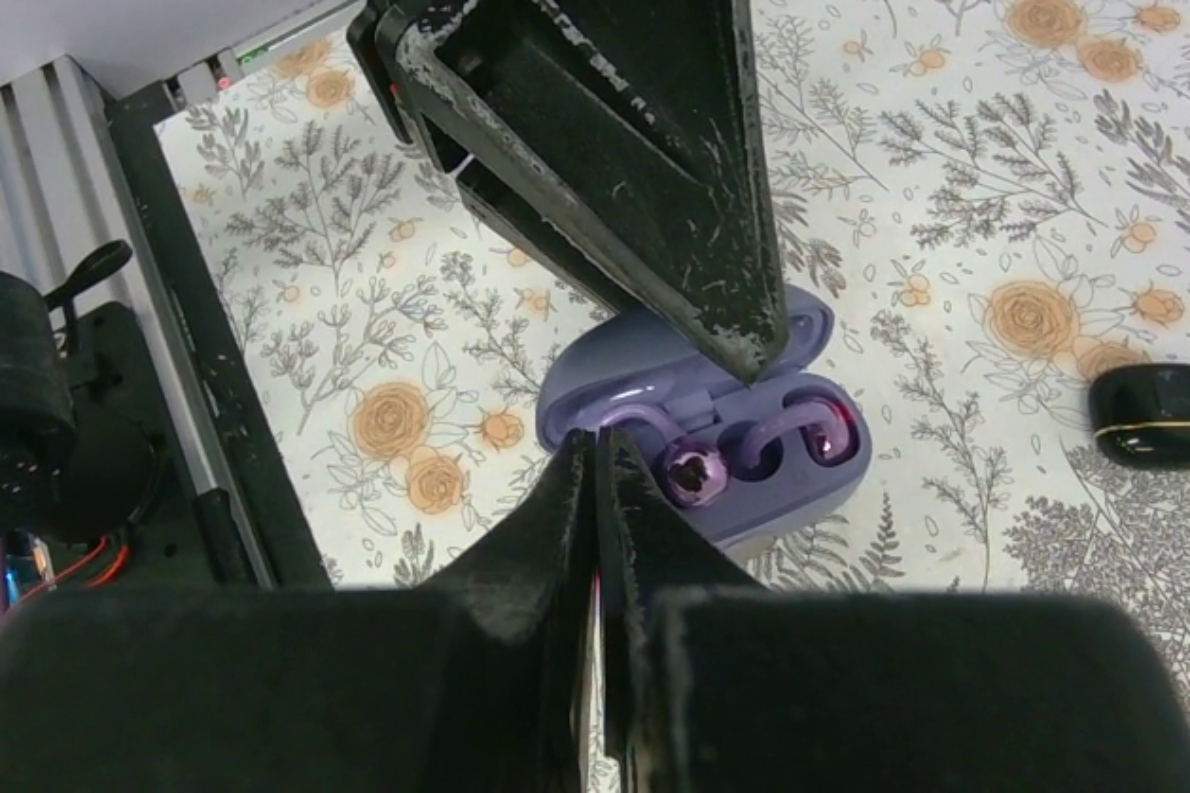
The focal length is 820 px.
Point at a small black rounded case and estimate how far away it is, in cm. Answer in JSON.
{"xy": [1166, 413], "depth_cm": 32.5}
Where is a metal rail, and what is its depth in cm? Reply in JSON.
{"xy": [156, 315], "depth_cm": 43.7}
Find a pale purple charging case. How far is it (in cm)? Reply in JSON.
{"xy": [776, 464], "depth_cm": 15.9}
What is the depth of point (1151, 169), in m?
0.394
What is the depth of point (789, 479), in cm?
15.8
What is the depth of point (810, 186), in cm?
41.7
